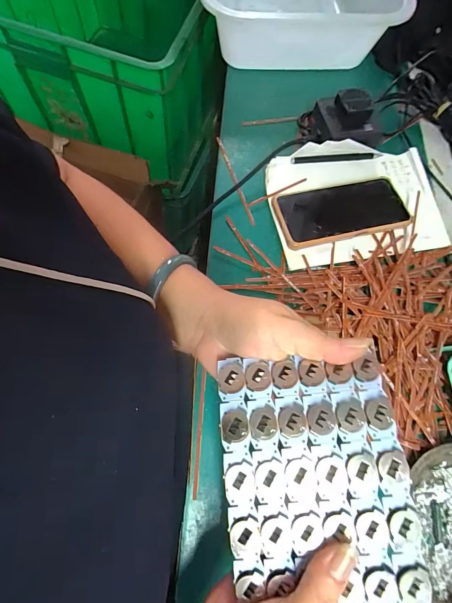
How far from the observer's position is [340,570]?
0.171m

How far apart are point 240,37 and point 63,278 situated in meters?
0.463

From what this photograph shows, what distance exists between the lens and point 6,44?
58.5cm

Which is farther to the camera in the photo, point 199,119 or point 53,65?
point 199,119

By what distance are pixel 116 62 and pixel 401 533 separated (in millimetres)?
712

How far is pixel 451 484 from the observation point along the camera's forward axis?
0.308 metres

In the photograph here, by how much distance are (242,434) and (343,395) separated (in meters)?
0.069

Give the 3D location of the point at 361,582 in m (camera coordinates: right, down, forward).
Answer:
(0.076, 0.157, 0.181)

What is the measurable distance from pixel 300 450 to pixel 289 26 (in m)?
0.505

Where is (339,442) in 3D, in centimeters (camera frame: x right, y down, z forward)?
(6.9, 8.6, 19.8)

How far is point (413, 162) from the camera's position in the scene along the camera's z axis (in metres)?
0.443

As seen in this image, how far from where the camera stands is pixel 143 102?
0.617 meters

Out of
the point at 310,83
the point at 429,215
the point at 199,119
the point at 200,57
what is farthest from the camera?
the point at 199,119

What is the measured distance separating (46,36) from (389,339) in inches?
28.25

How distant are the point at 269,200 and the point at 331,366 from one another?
0.861 feet

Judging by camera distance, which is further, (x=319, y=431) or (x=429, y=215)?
(x=429, y=215)

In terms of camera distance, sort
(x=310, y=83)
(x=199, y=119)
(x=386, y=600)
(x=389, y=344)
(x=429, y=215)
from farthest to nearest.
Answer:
(x=199, y=119) > (x=310, y=83) > (x=429, y=215) > (x=389, y=344) > (x=386, y=600)

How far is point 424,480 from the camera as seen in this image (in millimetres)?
308

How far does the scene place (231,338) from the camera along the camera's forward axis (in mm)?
227

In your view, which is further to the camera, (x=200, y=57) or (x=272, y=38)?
(x=200, y=57)

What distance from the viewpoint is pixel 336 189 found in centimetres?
41.2

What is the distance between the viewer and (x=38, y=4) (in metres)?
0.848

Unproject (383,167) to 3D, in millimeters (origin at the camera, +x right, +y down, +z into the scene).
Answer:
(215, -183, 441)
